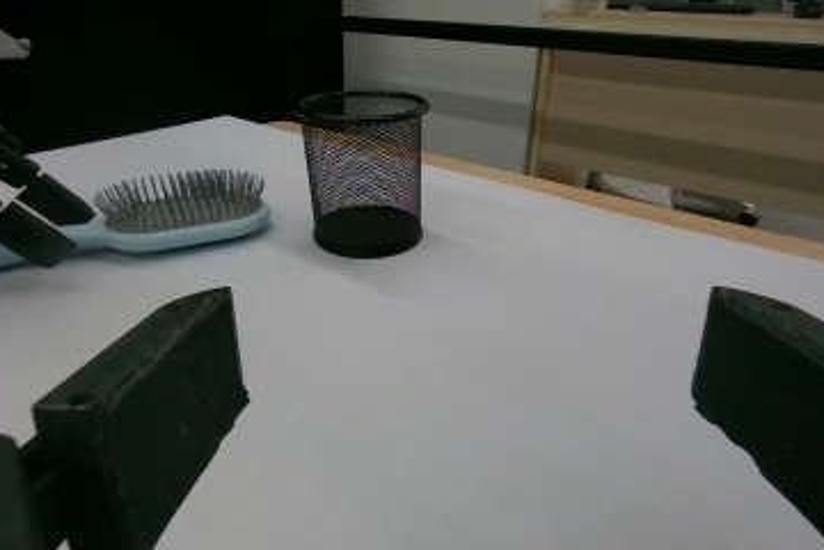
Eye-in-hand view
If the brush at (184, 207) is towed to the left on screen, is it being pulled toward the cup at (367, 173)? No
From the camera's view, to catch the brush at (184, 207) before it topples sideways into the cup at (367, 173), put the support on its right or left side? Right
